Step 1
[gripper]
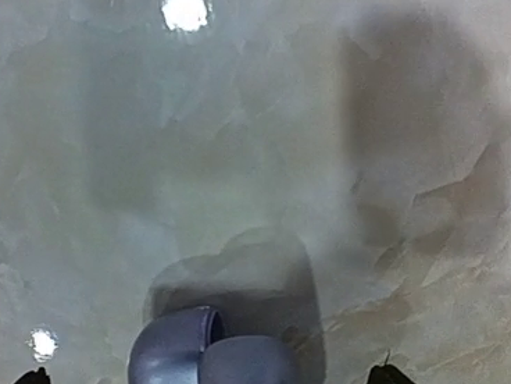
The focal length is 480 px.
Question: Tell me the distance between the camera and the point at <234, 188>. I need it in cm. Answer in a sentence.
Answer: The camera sees the point at <234, 188> at a depth of 13.2 centimeters.

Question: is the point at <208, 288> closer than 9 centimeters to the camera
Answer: no

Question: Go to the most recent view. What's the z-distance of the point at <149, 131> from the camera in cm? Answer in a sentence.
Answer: Measured from the camera, the point at <149, 131> is 13.0 centimeters away.

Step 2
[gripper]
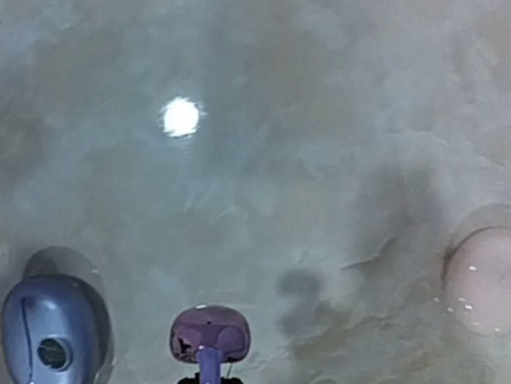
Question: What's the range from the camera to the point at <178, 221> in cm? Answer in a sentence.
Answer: The camera is separated from the point at <178, 221> by 21.0 centimeters.

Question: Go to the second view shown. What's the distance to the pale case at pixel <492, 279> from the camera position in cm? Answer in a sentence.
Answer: The pale case at pixel <492, 279> is at a depth of 19.6 centimeters.

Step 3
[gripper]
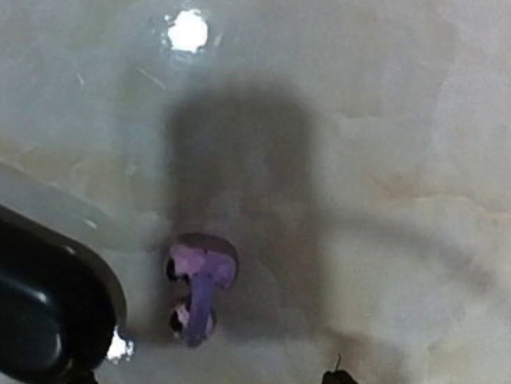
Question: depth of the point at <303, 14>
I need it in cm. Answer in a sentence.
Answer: Measured from the camera, the point at <303, 14> is 11.2 centimeters away.

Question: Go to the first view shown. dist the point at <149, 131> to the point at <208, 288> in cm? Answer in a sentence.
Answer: The actual distance between the point at <149, 131> and the point at <208, 288> is close to 5.1 centimeters.

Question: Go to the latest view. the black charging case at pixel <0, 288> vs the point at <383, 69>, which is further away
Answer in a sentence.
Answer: Of the black charging case at pixel <0, 288> and the point at <383, 69>, the one with the larger depth is the point at <383, 69>.

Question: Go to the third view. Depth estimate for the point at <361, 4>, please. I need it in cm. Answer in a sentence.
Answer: Relative to the camera, the point at <361, 4> sits at a depth of 11.3 centimeters.

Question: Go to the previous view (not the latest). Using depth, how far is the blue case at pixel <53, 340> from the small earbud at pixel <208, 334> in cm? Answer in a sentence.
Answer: From the blue case at pixel <53, 340> to the small earbud at pixel <208, 334> it is 12.3 centimeters.

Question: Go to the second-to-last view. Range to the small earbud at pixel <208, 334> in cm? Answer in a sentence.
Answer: The range from the camera to the small earbud at pixel <208, 334> is 9.9 centimeters.

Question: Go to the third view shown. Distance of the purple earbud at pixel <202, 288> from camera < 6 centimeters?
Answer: no

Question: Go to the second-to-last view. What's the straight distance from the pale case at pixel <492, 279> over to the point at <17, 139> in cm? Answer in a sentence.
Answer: The actual distance between the pale case at pixel <492, 279> and the point at <17, 139> is close to 23.4 centimeters.

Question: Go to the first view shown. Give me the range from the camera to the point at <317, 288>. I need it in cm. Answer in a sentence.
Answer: The camera is separated from the point at <317, 288> by 13.9 centimeters.

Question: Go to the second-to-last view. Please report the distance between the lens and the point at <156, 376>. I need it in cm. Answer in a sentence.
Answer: The point at <156, 376> appears at a camera distance of 21.4 centimeters.

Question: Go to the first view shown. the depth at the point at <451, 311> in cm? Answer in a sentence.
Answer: The photo places the point at <451, 311> at a depth of 13.9 centimeters.

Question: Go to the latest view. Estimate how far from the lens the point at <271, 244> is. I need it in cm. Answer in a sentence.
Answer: The photo places the point at <271, 244> at a depth of 12.3 centimeters.

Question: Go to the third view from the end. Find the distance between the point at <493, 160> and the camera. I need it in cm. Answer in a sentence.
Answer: The camera sees the point at <493, 160> at a depth of 12.5 centimeters.

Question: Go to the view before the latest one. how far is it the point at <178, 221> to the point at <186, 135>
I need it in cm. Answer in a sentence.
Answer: The vector from the point at <178, 221> to the point at <186, 135> has a length of 3.9 centimeters.

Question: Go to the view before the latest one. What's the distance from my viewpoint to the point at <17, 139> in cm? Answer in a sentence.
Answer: The distance from the camera to the point at <17, 139> is 21.1 centimeters.

